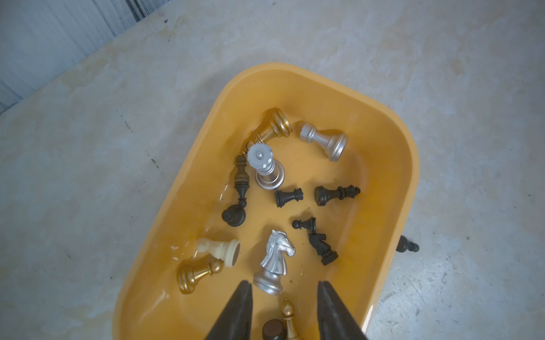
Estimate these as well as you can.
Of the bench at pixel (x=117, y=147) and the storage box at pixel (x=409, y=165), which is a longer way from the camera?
That's the bench.
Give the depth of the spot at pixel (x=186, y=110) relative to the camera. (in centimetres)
The depth is 21.7 centimetres.
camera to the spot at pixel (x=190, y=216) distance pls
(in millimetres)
Roughly 173 millimetres.
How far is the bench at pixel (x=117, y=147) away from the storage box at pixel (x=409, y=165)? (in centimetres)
28.5 centimetres or so.
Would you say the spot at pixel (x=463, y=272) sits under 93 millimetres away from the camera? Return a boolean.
false
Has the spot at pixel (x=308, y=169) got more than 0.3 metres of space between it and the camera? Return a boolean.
false
